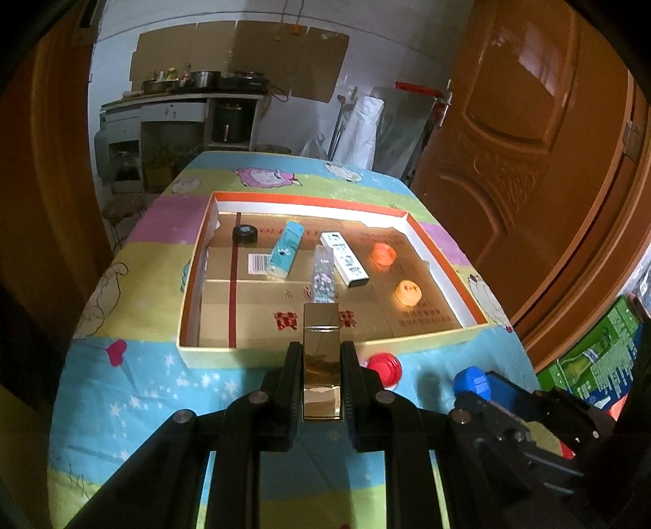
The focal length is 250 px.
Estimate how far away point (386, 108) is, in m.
1.532
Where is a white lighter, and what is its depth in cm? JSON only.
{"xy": [345, 259], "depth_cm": 27.2}
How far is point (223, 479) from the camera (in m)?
0.043
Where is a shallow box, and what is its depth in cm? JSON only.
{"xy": [411, 342], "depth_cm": 20.1}
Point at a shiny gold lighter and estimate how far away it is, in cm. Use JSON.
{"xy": [322, 350], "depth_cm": 11.7}
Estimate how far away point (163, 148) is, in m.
1.364
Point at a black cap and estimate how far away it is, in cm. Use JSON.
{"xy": [245, 234], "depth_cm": 26.6}
